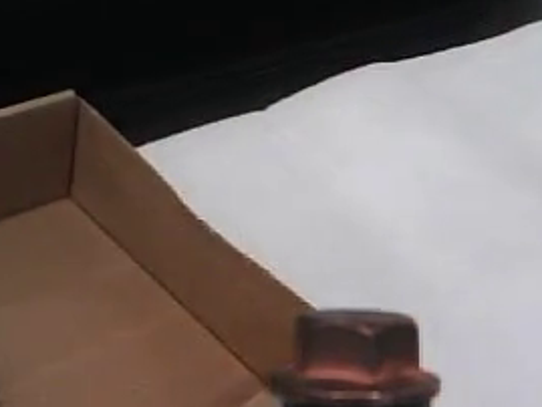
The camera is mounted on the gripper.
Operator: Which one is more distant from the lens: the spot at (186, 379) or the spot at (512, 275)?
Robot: the spot at (512, 275)
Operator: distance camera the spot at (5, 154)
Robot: roughly 37.1 cm
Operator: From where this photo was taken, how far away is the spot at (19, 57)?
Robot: roughly 44.8 cm
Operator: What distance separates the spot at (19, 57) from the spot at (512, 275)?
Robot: roughly 24.0 cm
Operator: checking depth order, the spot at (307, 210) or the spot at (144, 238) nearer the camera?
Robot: the spot at (144, 238)
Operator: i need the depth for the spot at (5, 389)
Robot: roughly 33.4 cm
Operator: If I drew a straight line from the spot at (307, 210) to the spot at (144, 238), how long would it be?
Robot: roughly 9.0 cm
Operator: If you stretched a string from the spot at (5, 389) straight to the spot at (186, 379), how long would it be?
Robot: roughly 6.1 cm
